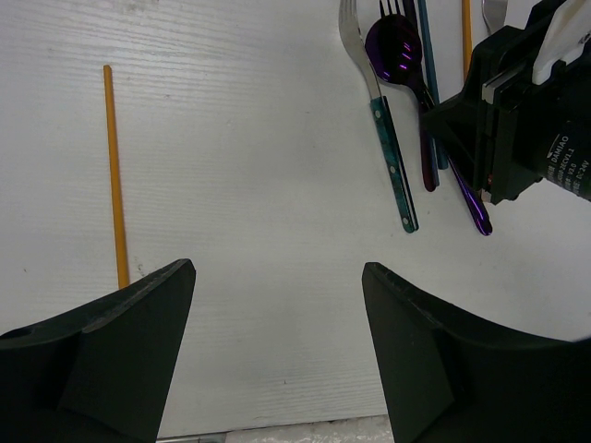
What's the camera's distance to the teal-handled fork at (x=392, y=157)? Answer in a sentence.
Answer: From the lens, the teal-handled fork at (x=392, y=157) is about 0.292 m away.
depth from camera for pixel (x=94, y=136)
Answer in a sentence.
Answer: Seen from the camera, pixel (x=94, y=136) lies at a depth of 0.245 m.
I want to know how far pixel (x=113, y=68) is from the teal-handled fork at (x=392, y=157). Answer in a sentence.
Answer: The 3D distance between pixel (x=113, y=68) and the teal-handled fork at (x=392, y=157) comes to 0.215 m.
i need the depth for pixel (x=113, y=68)
Answer in a sentence.
Answer: In this image, the depth of pixel (x=113, y=68) is roughly 0.241 m.
From where the camera sits, does pixel (x=307, y=277) lie nearer than the lone orange stick at (x=115, y=176)? True or false?
Answer: false
Given pixel (x=189, y=29) and pixel (x=577, y=28), return the one closer to the camera. Answer in a sentence.
Answer: Out of pixel (x=189, y=29) and pixel (x=577, y=28), closest to the camera is pixel (x=577, y=28).
Depth reading at pixel (x=227, y=362)? Answer in a sentence.
Answer: From the lens, pixel (x=227, y=362) is about 0.292 m away.
